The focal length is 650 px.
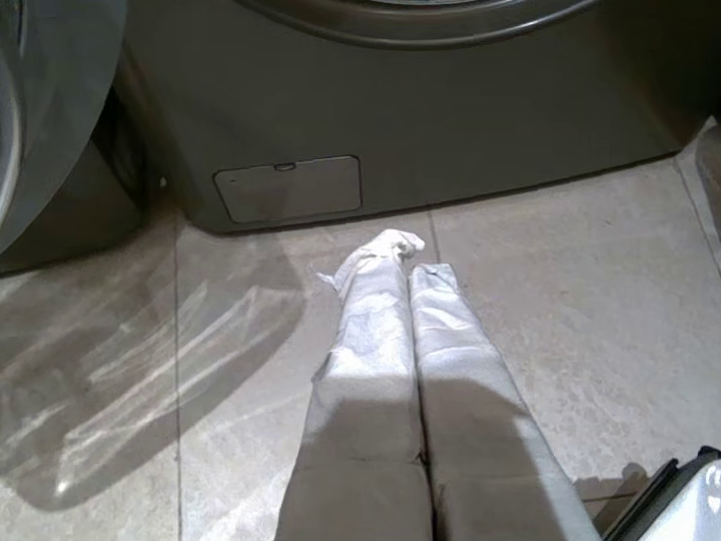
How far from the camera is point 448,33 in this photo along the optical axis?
0.59m

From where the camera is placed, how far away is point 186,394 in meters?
0.75

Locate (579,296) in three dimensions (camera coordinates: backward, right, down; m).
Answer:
(-0.781, 0.259, 0.030)

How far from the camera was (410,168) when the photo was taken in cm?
75.0

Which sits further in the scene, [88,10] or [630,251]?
[630,251]

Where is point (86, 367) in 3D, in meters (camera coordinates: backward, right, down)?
(-0.770, -0.331, 0.116)

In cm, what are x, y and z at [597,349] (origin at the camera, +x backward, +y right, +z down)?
(-75.0, 27.0, 9.0)

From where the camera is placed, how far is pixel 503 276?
0.80 meters

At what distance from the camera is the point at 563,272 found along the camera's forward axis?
79.5 cm

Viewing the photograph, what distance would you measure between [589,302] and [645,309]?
2.52 inches

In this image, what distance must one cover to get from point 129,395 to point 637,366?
58.6cm

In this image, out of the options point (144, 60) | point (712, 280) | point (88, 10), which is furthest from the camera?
point (712, 280)

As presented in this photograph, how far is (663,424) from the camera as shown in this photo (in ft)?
2.32

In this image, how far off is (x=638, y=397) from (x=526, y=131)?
1.046 feet

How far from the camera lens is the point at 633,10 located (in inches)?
23.91

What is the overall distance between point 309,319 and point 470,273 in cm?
20.3

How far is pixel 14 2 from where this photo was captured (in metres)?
0.37

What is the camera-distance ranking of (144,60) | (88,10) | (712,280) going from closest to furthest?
1. (88,10)
2. (144,60)
3. (712,280)

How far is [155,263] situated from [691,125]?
0.68m

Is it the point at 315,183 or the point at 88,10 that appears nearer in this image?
the point at 88,10

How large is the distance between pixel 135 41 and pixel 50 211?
28.3 cm

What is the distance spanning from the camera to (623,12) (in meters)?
0.61
